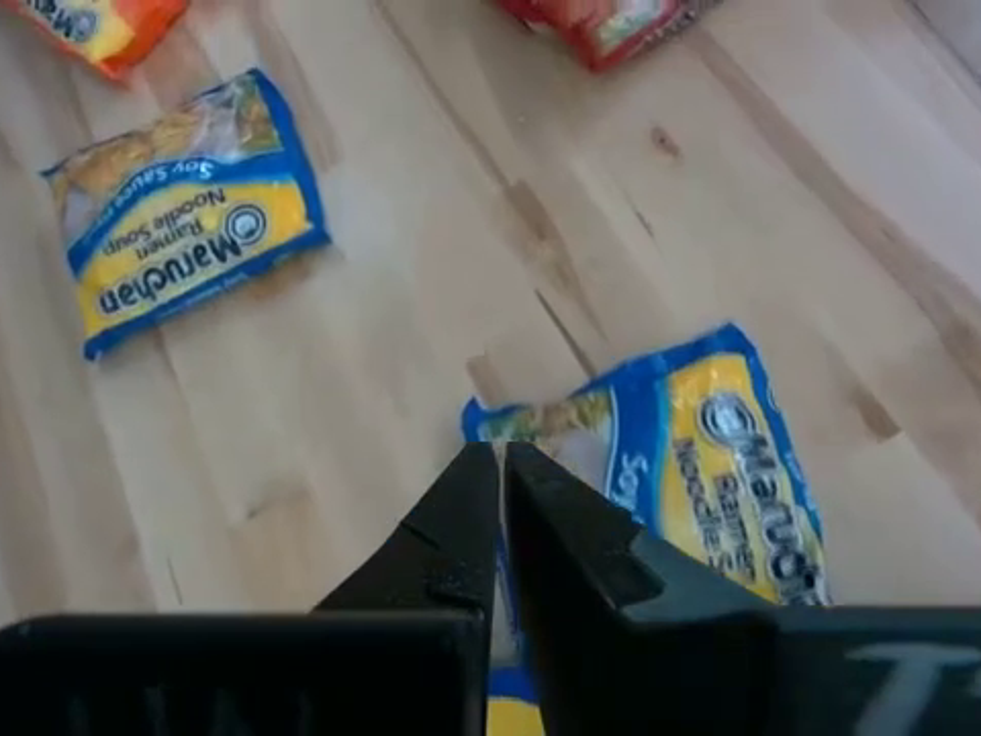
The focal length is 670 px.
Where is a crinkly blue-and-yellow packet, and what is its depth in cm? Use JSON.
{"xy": [191, 207], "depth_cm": 31.8}
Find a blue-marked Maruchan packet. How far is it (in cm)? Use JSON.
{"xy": [667, 432], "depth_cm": 24.2}
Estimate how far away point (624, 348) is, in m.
0.278
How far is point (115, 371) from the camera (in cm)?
34.5
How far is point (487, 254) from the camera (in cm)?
30.7
